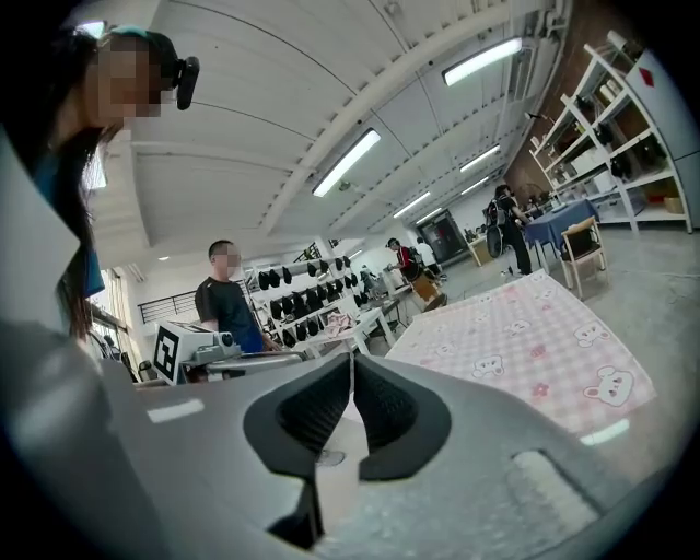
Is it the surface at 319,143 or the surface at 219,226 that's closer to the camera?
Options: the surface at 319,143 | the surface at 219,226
the surface at 319,143
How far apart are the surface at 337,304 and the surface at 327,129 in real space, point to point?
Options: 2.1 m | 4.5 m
2.1 m
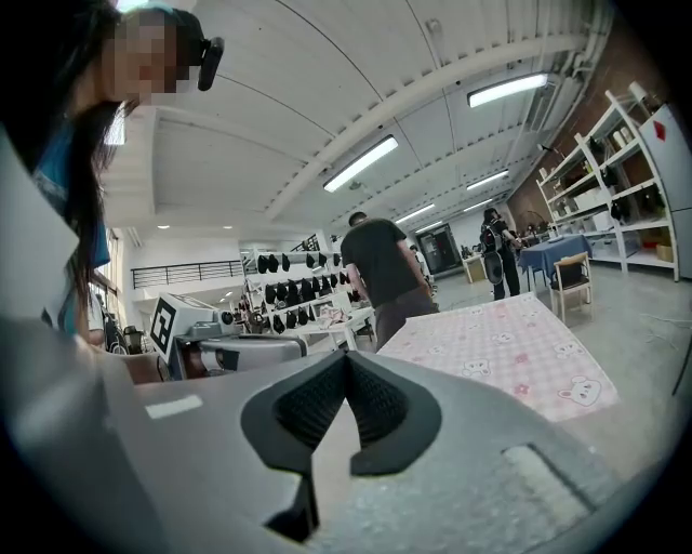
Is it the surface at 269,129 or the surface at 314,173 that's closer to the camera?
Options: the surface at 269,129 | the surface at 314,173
the surface at 269,129
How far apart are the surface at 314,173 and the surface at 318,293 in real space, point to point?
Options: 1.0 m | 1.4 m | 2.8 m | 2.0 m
2.0 m
